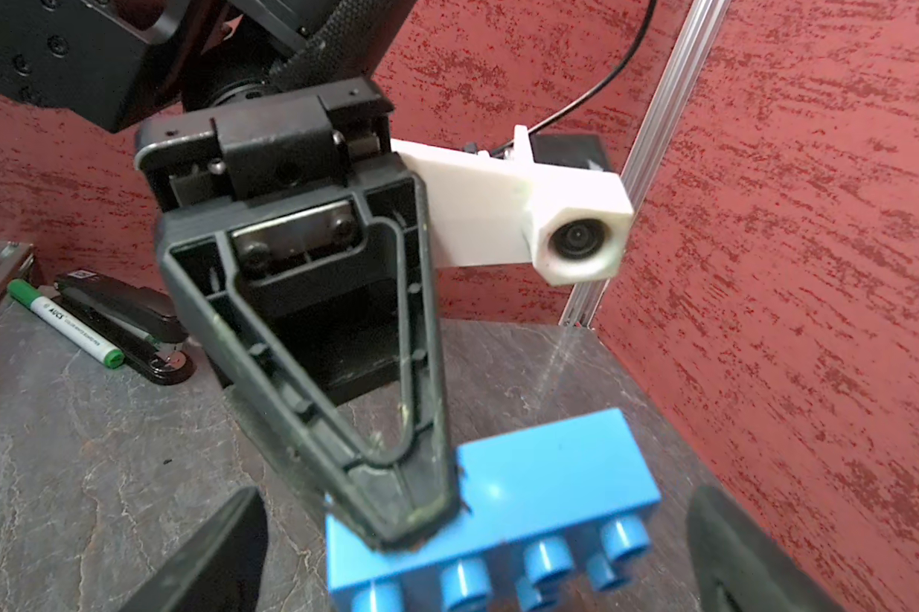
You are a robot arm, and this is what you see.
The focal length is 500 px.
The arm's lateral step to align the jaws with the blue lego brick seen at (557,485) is 15 mm to the right.
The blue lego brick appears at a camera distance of 98 mm.
